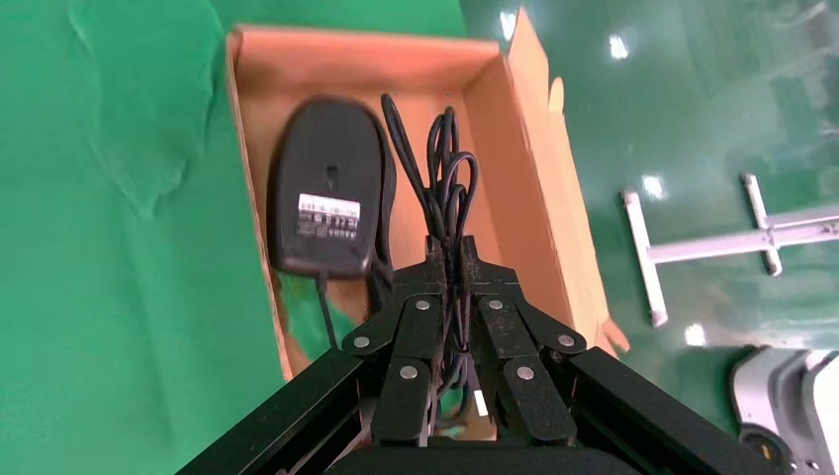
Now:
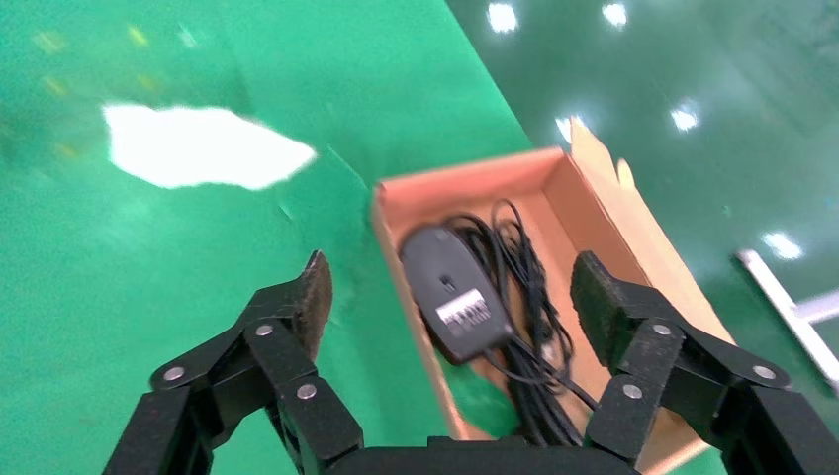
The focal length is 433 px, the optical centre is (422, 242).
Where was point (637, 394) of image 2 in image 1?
on the gripper
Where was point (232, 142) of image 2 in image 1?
out of view
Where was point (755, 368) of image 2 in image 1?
on the gripper
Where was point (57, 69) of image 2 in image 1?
out of view
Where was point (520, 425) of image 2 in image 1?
hidden
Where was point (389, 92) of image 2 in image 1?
out of view
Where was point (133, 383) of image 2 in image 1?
out of view
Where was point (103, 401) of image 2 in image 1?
out of view
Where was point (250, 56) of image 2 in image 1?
out of view
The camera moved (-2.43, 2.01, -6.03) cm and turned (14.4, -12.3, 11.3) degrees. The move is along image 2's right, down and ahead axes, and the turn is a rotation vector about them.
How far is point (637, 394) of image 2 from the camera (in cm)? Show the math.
Same point in image 1: it moves with the camera, so can't triangulate
Estimated depth ~ 8.3 cm
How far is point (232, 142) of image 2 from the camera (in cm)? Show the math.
Same point in image 1: out of view, so can't triangulate
Estimated depth ~ 37.2 cm
